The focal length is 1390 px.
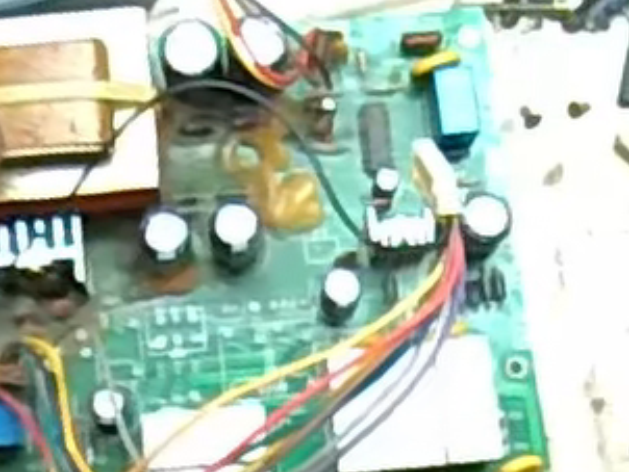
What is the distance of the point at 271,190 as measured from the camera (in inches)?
14.31

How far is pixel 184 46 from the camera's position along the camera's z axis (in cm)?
34.9

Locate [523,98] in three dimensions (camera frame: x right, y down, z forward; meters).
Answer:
(0.064, -0.042, 0.425)

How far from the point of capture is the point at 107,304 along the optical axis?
0.361 meters

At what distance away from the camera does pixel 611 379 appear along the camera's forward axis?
37.4cm

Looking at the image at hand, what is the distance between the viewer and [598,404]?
14.57 inches

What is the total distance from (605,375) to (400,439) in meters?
0.071

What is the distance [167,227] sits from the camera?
343 mm

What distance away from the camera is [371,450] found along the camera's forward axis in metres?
0.334

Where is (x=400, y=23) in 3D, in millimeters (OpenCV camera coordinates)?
(24, -58, 375)

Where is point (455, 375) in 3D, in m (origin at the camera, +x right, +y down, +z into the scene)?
(0.034, 0.033, 0.338)

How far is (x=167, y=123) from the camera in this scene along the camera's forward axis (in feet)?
1.189

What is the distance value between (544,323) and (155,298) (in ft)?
0.345

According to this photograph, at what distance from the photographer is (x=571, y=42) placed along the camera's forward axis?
43.4cm
